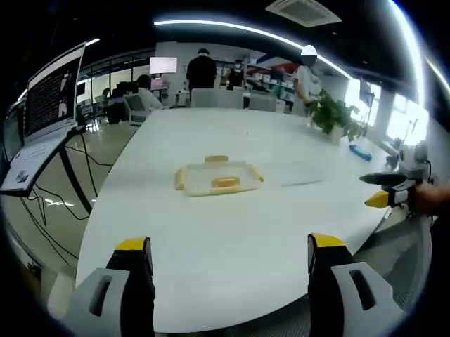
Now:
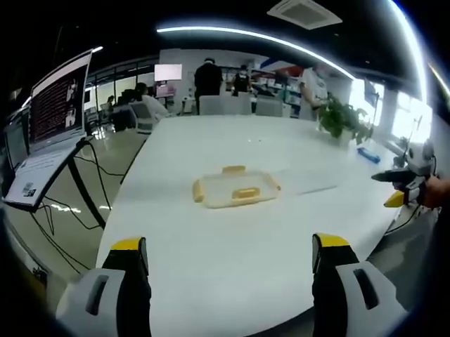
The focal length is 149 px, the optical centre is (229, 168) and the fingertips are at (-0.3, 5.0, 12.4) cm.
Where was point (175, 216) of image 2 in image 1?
[157, 203]
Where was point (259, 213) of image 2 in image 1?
[240, 203]
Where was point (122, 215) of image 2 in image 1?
[107, 202]
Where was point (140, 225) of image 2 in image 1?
[124, 212]
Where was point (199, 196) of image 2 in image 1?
[180, 185]
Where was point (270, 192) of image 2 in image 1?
[251, 183]
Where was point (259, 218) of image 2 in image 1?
[238, 208]
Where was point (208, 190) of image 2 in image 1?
[189, 179]
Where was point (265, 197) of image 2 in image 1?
[246, 187]
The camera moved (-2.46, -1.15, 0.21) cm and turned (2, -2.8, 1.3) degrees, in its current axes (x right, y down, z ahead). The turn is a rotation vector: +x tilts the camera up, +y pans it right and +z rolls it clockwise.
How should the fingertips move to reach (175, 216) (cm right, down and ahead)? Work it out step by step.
Match in image 1: (157, 203)
Lens distortion: too large to triangulate
Depth ≈ 26.7 cm
Right of the camera ≈ -10.6 cm
Down from the camera ≈ 9.5 cm
From the fingertips = (right, down, depth) - fingertips = (-10.6, 9.5, 26.7) - (-0.3, 5.0, 12.4) = (-10.3, 4.5, 14.3) cm
Between the fingers? no
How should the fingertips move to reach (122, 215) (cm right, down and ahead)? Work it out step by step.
Match in image 1: (107, 202)
Lens distortion: too large to triangulate
Depth ≈ 24.7 cm
Right of the camera ≈ -22.9 cm
Down from the camera ≈ 10.1 cm
From the fingertips = (right, down, depth) - fingertips = (-22.9, 10.1, 24.7) - (-0.3, 5.0, 12.4) = (-22.6, 5.1, 12.3) cm
Between the fingers? no
